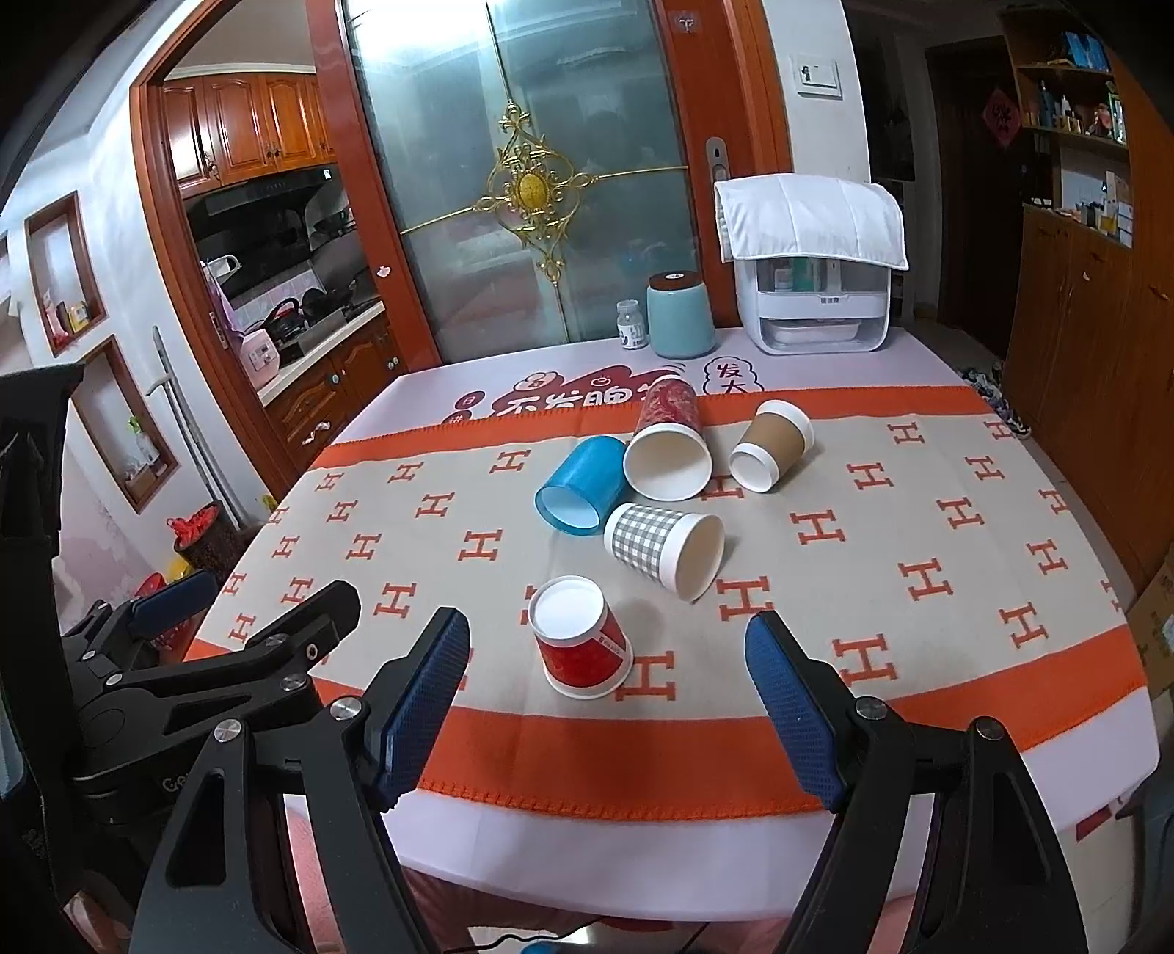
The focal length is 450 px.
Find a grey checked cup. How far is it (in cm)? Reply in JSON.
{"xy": [665, 549], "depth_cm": 35.9}
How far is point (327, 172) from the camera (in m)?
1.632
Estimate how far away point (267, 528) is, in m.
0.626
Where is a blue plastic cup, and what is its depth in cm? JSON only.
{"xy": [582, 483], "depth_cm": 45.2}
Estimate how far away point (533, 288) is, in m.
0.897
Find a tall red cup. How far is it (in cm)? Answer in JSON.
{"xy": [668, 445], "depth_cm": 46.4}
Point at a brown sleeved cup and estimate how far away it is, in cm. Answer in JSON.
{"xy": [771, 445], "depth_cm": 44.7}
